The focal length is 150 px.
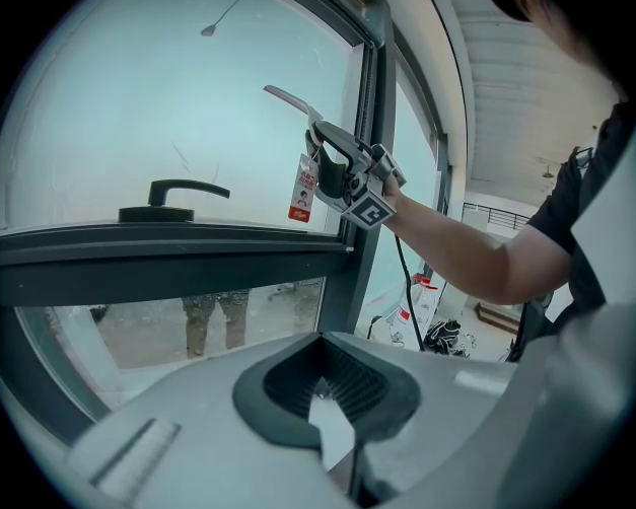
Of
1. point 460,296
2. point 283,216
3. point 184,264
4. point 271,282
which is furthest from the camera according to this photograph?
point 460,296

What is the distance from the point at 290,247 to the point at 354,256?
20.9 centimetres

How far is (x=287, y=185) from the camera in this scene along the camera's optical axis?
0.321 metres

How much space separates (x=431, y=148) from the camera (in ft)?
3.615

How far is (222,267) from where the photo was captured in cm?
21.6

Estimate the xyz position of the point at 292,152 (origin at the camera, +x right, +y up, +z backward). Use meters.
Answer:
(-0.057, 0.231, -0.307)

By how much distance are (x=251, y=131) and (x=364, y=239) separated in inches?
14.34

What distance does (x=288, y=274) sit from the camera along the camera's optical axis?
30.9 centimetres

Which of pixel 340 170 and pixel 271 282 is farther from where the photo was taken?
pixel 271 282

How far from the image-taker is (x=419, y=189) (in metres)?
0.989

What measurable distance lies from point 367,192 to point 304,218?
0.101m

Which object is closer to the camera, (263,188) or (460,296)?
(263,188)

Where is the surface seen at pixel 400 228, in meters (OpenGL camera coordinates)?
(0.142, 0.045, -0.245)

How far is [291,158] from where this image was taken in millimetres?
310

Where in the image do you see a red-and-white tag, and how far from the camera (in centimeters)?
(306, 189), 22.7 centimeters

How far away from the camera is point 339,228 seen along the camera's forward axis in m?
0.409

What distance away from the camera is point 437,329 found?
156.0 cm

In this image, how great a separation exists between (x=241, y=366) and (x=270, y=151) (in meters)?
0.348
